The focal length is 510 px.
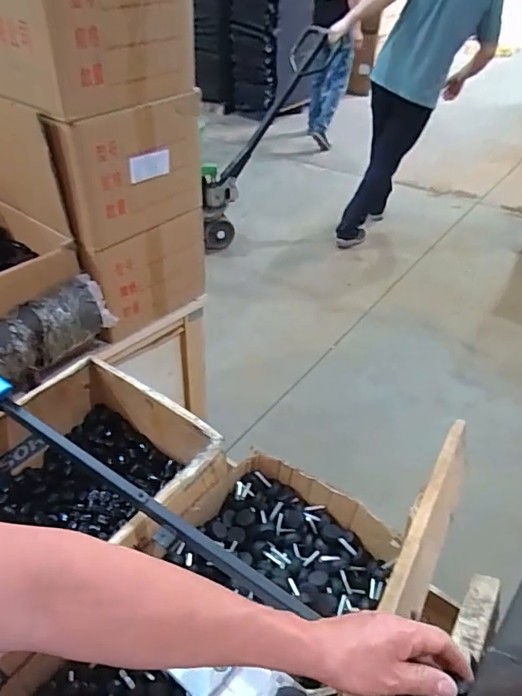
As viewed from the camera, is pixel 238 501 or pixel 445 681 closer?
pixel 445 681

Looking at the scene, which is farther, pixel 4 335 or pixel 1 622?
pixel 4 335

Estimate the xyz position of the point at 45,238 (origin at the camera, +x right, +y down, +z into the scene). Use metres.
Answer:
(-0.530, -0.262, 1.255)

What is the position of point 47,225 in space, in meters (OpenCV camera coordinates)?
(-0.504, -0.281, 1.211)

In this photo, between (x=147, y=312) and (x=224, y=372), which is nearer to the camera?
(x=147, y=312)

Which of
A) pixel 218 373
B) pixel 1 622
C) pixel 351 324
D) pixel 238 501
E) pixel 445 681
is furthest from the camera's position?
pixel 351 324

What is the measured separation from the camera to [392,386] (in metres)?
2.33

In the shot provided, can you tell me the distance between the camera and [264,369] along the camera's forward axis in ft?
7.65

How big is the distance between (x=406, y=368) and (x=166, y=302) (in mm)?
1358

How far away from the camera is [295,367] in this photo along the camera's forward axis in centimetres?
235.4

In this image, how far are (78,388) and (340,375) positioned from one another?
5.114ft

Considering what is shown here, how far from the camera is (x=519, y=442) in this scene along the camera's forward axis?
2.08 m

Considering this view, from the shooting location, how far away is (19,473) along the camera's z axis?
90.0cm

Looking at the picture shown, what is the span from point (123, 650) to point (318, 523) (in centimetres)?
47.9

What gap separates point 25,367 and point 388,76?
2230mm

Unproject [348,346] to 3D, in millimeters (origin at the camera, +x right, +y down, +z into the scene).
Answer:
(404, 9, 2447)

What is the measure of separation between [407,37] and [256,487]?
93.83 inches

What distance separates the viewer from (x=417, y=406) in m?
2.27

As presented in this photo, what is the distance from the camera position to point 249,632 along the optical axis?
0.42m

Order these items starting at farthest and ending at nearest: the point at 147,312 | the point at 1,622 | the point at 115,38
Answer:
the point at 147,312 → the point at 115,38 → the point at 1,622

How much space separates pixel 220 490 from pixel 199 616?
41.1 cm

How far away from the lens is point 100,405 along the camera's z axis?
1.00 meters

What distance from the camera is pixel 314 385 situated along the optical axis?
2.31m
